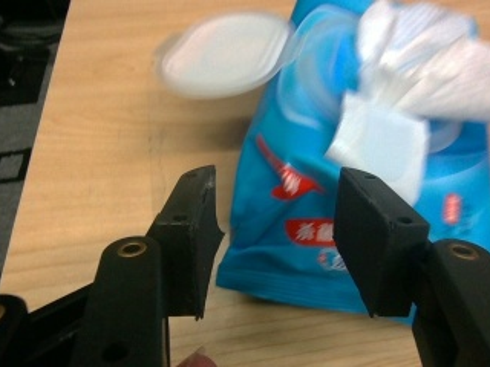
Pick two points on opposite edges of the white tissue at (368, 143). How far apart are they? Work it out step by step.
Physical size ≈ 3.5 cm
Edges: (337, 131), (423, 164)
Size in the image = sqrt((423 - 337)^2 + (164 - 131)^2) = 92 px
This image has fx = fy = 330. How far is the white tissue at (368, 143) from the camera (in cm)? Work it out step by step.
Distance from the camera = focal length * physical size / size in the image = 330 * 3.5 / 92 = 12.6 cm
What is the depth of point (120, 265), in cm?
6.5
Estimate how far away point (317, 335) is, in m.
0.158
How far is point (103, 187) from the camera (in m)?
0.205
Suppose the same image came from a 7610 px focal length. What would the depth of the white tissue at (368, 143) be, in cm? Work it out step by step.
Distance from the camera = focal length * physical size / size in the image = 7610 * 3.5 / 92 = 289.5 cm
